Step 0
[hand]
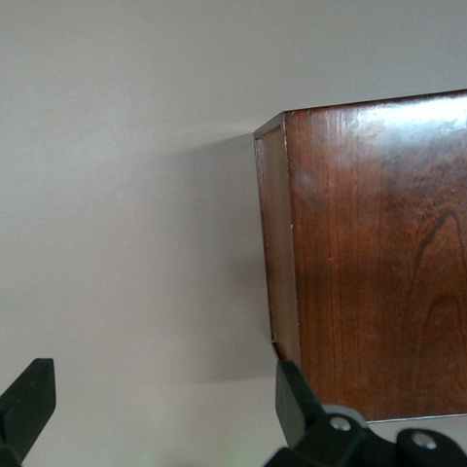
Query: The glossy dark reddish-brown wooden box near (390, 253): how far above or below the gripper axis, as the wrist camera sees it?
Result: Estimate: 0.027 m up.
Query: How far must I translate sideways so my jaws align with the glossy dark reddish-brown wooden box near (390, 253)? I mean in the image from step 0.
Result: 0.216 m to the right.
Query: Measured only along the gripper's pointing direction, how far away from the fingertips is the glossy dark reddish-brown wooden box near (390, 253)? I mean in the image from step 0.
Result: 0.223 m from the fingertips.
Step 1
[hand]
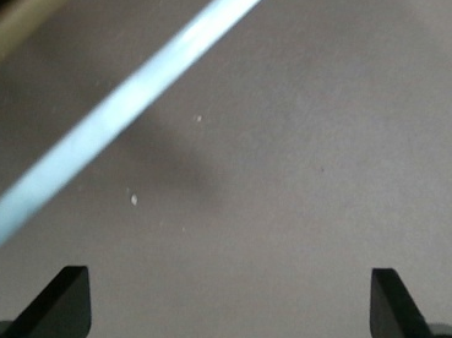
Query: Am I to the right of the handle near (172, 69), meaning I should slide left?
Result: yep
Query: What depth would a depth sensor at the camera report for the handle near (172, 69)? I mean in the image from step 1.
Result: About 0.154 m.
